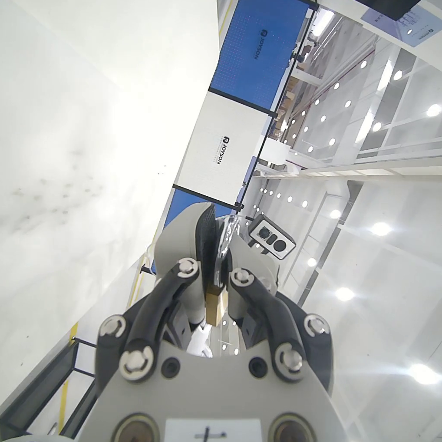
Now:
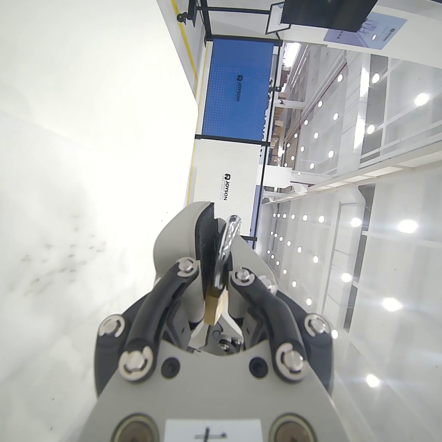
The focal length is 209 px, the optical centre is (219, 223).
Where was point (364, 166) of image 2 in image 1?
[359, 162]
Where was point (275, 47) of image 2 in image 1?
[310, 10]
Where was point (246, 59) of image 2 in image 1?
[276, 14]
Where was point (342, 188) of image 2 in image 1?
[332, 179]
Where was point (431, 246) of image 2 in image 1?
[395, 251]
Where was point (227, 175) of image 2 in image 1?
[226, 138]
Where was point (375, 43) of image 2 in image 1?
[410, 39]
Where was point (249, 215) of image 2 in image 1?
[239, 186]
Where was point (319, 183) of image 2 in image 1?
[312, 169]
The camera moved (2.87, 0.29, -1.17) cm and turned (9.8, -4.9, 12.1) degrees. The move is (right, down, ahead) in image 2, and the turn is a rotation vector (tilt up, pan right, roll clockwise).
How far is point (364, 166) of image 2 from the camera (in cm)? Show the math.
Same point in image 1: (359, 162)
Lens distortion: small
Without the rotation = (359, 162) rotated by (-9.8, 4.9, -12.1) degrees = (366, 167)
Disparity in x = 366 - 364 = 2 px, too small to triangulate
Estimated depth: about 644.3 cm
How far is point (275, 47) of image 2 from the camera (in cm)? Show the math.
Same point in image 1: (310, 10)
Lens distortion: too large to triangulate
Estimated depth: about 271.4 cm
